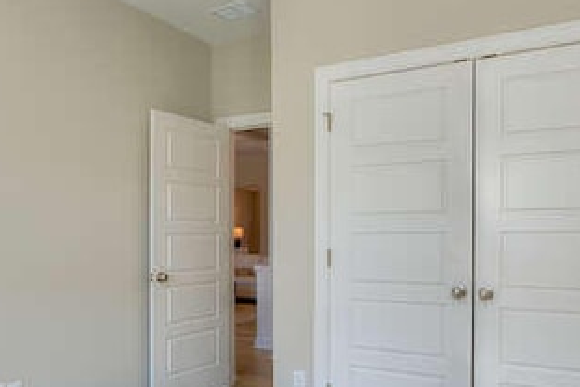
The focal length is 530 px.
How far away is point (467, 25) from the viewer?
274 cm

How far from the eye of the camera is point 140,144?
3.79 meters

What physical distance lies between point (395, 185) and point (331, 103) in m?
0.62

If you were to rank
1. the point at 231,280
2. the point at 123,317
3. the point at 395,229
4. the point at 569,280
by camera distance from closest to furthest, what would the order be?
the point at 569,280
the point at 395,229
the point at 123,317
the point at 231,280

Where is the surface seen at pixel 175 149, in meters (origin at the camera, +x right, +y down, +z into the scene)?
(-0.84, -0.31, 3.92)

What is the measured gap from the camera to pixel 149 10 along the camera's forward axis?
152 inches

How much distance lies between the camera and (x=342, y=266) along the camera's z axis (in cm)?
298

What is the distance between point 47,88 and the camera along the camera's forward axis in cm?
318

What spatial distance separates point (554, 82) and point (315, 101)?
1.26 m

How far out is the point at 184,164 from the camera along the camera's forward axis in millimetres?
3985

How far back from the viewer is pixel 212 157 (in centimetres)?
427

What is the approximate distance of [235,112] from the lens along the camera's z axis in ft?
14.4

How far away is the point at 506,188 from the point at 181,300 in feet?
7.91

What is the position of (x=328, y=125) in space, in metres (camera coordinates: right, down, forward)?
(0.22, -0.38, 3.09)

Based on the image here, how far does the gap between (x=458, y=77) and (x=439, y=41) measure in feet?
0.73

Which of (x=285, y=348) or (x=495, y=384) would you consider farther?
(x=285, y=348)

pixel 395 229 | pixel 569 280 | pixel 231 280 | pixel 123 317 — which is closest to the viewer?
pixel 569 280

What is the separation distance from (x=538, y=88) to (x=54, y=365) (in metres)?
3.05

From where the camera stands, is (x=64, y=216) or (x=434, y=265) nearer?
(x=434, y=265)

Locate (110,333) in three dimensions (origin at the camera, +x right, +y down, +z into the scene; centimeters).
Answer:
(-120, 95, 347)

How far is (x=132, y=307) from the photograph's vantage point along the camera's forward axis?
3.64 metres

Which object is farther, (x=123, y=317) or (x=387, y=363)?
(x=123, y=317)

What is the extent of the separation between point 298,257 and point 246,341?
3.53 meters
